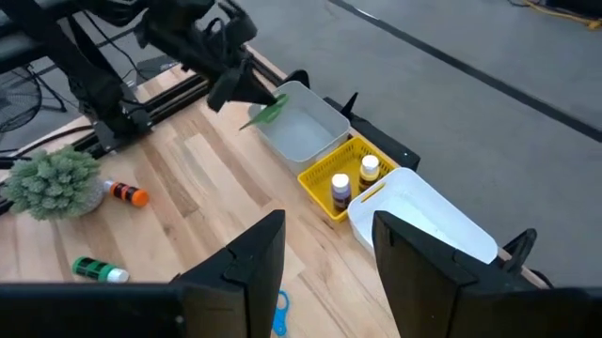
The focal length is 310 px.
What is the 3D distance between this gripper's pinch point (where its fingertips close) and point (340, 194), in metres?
0.406

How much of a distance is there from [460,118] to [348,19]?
48.59 inches

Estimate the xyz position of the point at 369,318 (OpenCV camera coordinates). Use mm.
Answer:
(107, 233, 476)

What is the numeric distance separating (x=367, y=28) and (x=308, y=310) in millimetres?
2291

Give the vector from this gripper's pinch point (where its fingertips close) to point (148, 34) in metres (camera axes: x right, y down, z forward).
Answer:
(-0.214, -0.199, 0.293)

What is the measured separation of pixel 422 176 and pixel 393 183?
1.140 metres

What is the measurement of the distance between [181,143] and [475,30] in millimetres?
2306

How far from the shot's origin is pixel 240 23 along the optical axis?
1.369ft

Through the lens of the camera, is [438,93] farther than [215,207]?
Yes

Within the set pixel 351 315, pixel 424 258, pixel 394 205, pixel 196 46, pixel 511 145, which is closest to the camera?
pixel 424 258

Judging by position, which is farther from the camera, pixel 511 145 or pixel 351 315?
pixel 511 145

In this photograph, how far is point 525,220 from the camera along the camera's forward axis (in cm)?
140.1

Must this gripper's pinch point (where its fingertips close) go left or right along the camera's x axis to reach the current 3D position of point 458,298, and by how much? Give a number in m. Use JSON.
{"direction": "right", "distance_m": 0.020}

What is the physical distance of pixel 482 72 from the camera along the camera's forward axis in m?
1.939

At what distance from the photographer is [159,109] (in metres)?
0.777

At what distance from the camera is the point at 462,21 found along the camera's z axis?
7.360 ft

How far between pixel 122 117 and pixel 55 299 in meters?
0.787

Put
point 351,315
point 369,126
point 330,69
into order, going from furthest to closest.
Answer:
point 330,69 > point 369,126 > point 351,315

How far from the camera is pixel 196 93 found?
79.3 centimetres

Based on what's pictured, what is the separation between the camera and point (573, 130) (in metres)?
1.630

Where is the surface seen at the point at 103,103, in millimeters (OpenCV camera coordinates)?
(-417, -140, 641)

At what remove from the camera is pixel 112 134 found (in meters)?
0.730

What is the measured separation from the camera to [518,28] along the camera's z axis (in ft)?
6.986

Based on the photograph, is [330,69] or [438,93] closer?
[438,93]

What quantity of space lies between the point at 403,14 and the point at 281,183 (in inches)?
90.11

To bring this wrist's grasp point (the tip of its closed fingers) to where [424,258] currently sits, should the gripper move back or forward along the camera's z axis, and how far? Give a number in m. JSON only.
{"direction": "back", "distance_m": 0.039}

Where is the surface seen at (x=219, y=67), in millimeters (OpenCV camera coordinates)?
(-116, -147, 435)
